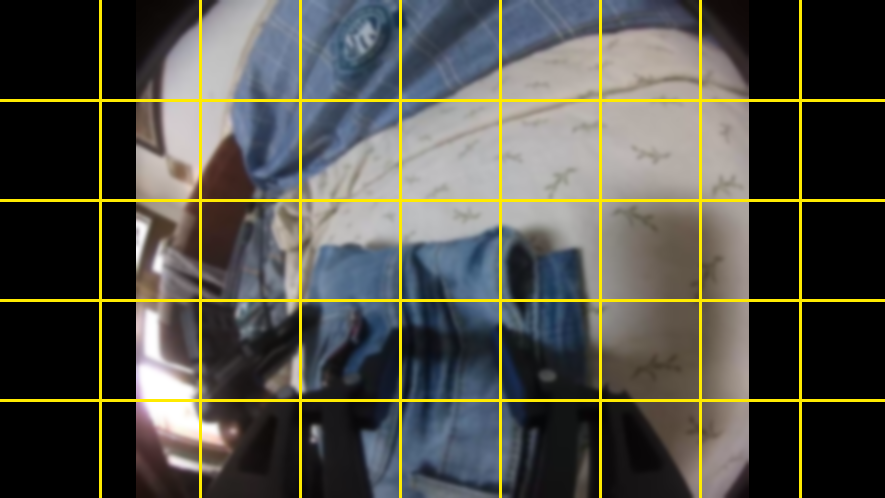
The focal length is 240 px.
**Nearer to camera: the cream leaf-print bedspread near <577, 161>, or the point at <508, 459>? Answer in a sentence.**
I'd say the point at <508, 459>.

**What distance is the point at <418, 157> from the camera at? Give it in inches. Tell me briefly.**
Roughly 9.8 inches from the viewpoint.

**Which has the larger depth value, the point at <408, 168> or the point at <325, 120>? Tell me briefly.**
Farther: the point at <325, 120>

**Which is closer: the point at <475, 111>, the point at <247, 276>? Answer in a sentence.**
The point at <475, 111> is the nearer one.

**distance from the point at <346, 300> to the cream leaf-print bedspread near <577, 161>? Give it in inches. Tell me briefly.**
Best guess: 7.0 inches.

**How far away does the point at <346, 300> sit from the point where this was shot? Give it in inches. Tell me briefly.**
Somewhere near 5.8 inches.

